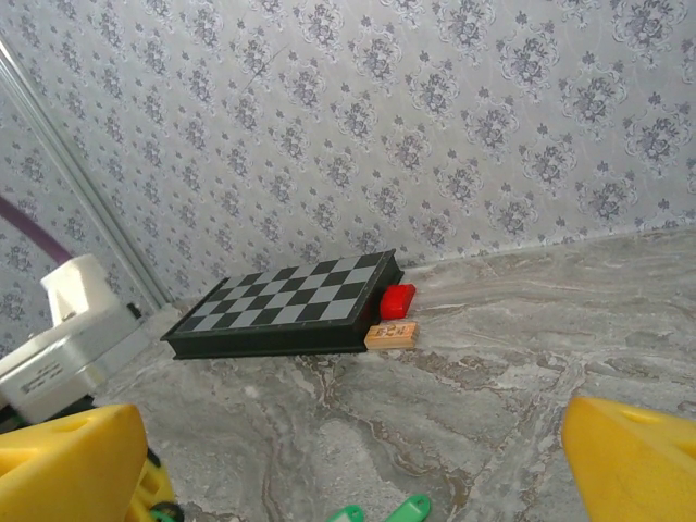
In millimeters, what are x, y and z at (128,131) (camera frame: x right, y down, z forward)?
(-406, -240, 776)

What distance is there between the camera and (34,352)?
0.161m

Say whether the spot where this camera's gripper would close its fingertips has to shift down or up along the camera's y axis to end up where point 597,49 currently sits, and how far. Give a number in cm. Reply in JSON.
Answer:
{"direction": "up", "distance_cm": 27.1}

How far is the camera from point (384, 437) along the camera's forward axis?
38.8cm

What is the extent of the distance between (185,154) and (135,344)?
647 mm

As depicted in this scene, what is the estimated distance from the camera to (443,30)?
51.5 cm

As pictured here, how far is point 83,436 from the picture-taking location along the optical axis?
0.075 metres

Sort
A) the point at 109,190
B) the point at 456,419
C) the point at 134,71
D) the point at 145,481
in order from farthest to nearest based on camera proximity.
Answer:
the point at 109,190 > the point at 134,71 > the point at 456,419 > the point at 145,481

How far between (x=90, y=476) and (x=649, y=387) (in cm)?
38.5

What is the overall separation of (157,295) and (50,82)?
465 millimetres

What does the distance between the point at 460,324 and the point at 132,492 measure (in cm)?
43.5

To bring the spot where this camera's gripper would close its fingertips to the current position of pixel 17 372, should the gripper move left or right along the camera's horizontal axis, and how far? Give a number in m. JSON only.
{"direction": "left", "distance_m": 0.128}

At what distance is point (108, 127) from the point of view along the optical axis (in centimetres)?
79.0

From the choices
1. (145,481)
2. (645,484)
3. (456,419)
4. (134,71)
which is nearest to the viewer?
(645,484)

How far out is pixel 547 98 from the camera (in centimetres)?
50.9

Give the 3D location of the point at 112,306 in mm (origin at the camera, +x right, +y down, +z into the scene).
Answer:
(-104, 20, 185)

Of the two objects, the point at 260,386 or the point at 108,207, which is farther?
the point at 108,207

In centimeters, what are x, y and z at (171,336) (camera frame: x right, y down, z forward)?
(-28.0, 11.8, 66.4)

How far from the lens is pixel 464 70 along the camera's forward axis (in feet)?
1.730

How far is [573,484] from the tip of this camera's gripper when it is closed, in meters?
0.277

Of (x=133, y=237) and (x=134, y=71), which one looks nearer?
(x=134, y=71)

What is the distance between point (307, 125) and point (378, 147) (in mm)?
116

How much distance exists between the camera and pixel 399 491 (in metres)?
0.335

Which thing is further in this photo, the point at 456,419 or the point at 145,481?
the point at 456,419

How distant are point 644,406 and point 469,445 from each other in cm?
13.5

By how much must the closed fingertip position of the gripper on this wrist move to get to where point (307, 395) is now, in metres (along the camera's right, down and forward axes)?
(-0.049, 0.116, 0.388)

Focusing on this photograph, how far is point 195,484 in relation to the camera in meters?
0.425
